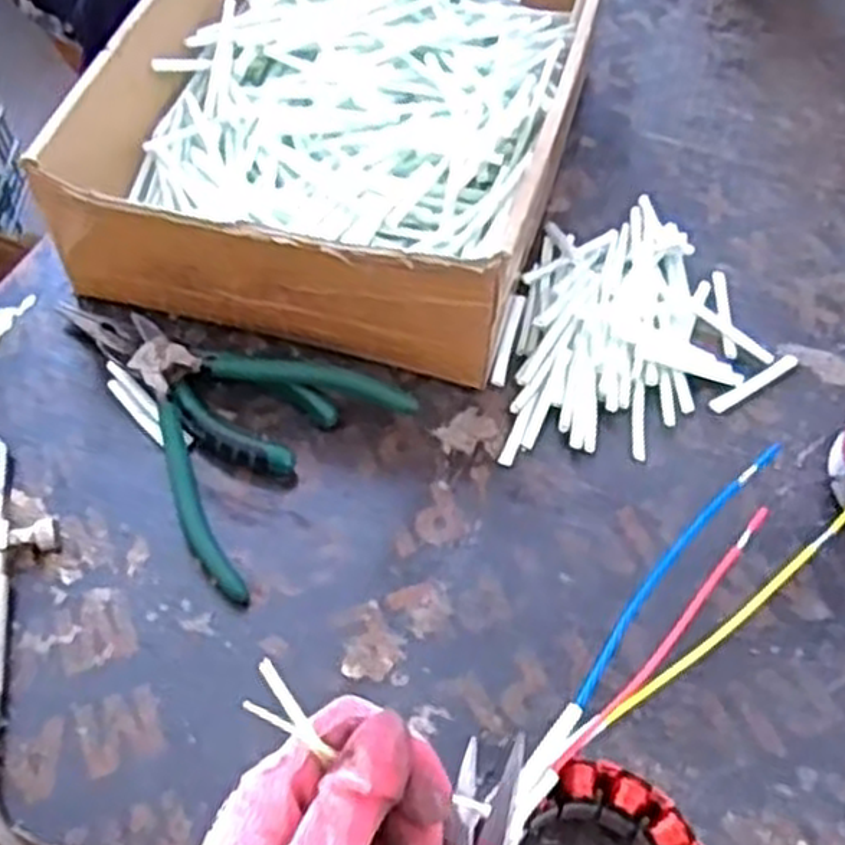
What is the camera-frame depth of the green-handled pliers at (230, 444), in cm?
48.8
